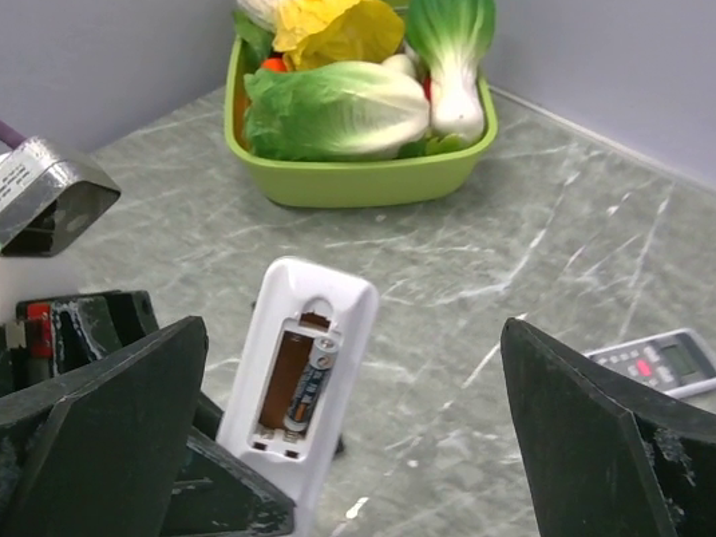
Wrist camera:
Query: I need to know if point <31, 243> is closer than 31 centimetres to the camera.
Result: yes
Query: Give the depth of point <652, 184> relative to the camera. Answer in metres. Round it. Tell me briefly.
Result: The z-distance from the camera to point <652, 184> is 0.59 metres.
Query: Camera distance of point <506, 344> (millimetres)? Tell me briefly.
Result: In this image, the depth of point <506, 344> is roughly 144 millimetres.
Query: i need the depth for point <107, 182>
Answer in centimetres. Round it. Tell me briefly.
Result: From the viewpoint of this photo, point <107, 182> is 21 centimetres away.
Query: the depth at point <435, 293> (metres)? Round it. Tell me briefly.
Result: Point <435, 293> is at a depth of 0.49 metres.
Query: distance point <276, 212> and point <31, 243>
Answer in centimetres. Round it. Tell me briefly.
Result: The distance from point <276, 212> to point <31, 243> is 37 centimetres.
